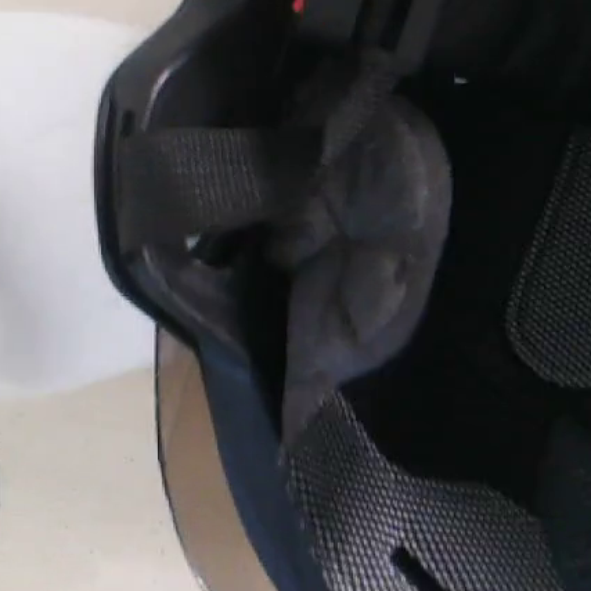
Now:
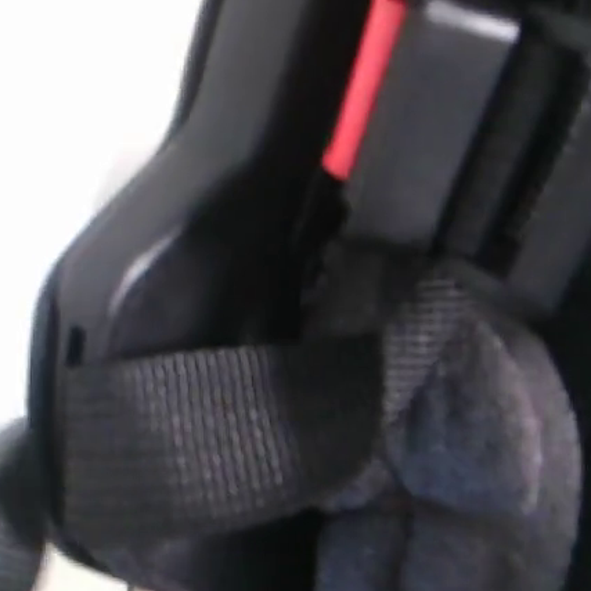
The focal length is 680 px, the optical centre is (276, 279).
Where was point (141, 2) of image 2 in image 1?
out of view
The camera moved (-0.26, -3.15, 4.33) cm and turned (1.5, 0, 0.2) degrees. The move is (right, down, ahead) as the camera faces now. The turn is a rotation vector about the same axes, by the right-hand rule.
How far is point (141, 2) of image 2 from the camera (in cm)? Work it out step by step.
Match in image 1: out of view, so can't triangulate
Estimated depth ≈ 23.8 cm
